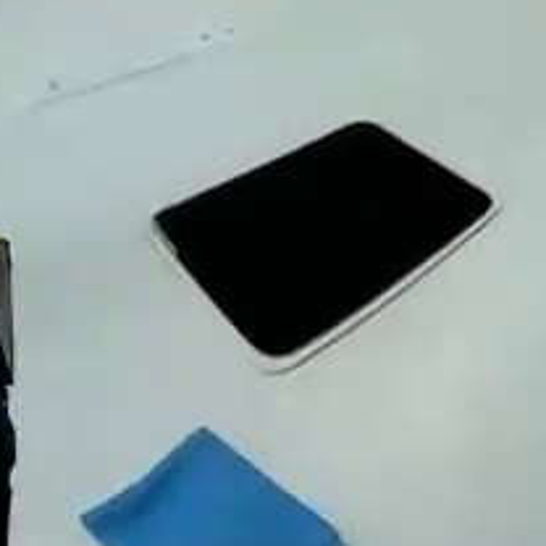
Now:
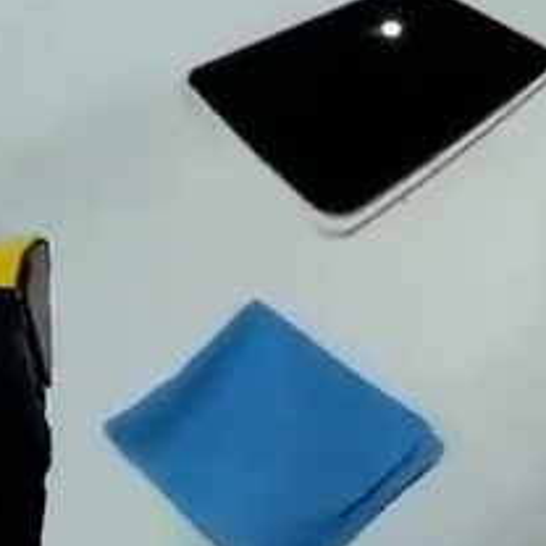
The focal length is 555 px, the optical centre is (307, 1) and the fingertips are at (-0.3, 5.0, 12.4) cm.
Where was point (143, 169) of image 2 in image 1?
[111, 303]
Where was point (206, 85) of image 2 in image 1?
[169, 227]
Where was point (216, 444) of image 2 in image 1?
[168, 537]
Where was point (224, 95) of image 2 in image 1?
[184, 239]
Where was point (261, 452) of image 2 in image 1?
[202, 545]
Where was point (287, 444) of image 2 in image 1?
[222, 541]
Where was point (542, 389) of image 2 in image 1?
[440, 508]
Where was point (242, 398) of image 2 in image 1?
[190, 503]
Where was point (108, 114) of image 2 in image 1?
[82, 247]
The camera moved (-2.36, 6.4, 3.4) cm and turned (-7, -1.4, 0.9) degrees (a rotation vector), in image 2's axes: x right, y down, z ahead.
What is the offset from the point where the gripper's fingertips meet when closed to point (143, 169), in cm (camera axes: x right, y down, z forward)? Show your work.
In image 1: (111, 303)
Lens distortion: too large to triangulate
Estimated depth ≈ 30.1 cm
Right of the camera ≈ -9.5 cm
Down from the camera ≈ 9.7 cm
From the fingertips = (right, down, depth) − fingertips = (-9.5, 9.7, 30.1) − (-0.3, 5.0, 12.4) = (-9.2, 4.7, 17.7) cm
Would the fingertips close on that exact spot? no
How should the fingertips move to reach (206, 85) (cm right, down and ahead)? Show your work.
In image 1: (169, 227)
Lens distortion: too large to triangulate
Estimated depth ≈ 35.9 cm
Right of the camera ≈ -6.7 cm
Down from the camera ≈ 5.5 cm
From the fingertips = (right, down, depth) − fingertips = (-6.7, 5.5, 35.9) − (-0.3, 5.0, 12.4) = (-6.4, 0.5, 23.5) cm
Would the fingertips close on that exact spot? no
